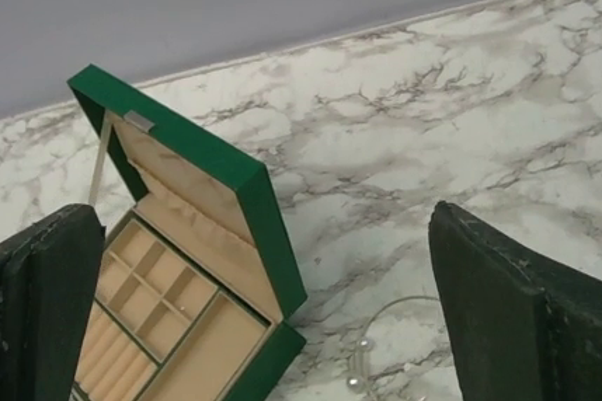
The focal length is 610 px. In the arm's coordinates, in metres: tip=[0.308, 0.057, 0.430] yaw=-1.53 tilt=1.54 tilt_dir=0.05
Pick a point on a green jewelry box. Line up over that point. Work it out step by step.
Green jewelry box: pixel (191, 344)
Where the gripper would land: below the picture
Error right in the picture ≈ -0.229 m
Error up in the picture ≈ 0.118 m
Picture right, in the arm's axes = (cos(yaw), sin(yaw)) = (cos(-1.53), sin(-1.53)) = (0.041, -0.999)
Picture up, in the arm's axes = (-sin(yaw), cos(yaw)) = (0.999, 0.041)
Move = error right · picture right + error up · picture up = -0.229 · (0.041, -0.999) + 0.118 · (0.999, 0.041) = (0.108, 0.234) m
Goal = tip + move = (0.308, 0.057) + (0.108, 0.234) = (0.416, 0.291) m
Distance to move = √(0.108² + 0.234²) = 0.258 m
Already lined up (within 0.02 m)? 0.258 ≥ 0.02, so no
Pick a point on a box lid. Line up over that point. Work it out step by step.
Box lid: pixel (233, 196)
Where the gripper would land: below the picture
Error right in the picture ≈ -0.113 m
Error up in the picture ≈ 0.155 m
Picture right, in the arm's axes = (cos(yaw), sin(yaw)) = (cos(-1.53), sin(-1.53)) = (0.041, -0.999)
Picture up, in the arm's axes = (-sin(yaw), cos(yaw)) = (0.999, 0.041)
Move = error right · picture right + error up · picture up = -0.113 · (0.041, -0.999) + 0.155 · (0.999, 0.041) = (0.150, 0.119) m
Goal = tip + move = (0.308, 0.057) + (0.150, 0.119) = (0.458, 0.176) m
Distance to move = √(0.150² + 0.119²) = 0.191 m
Already lined up (within 0.02 m)? 0.191 ≥ 0.02, so no
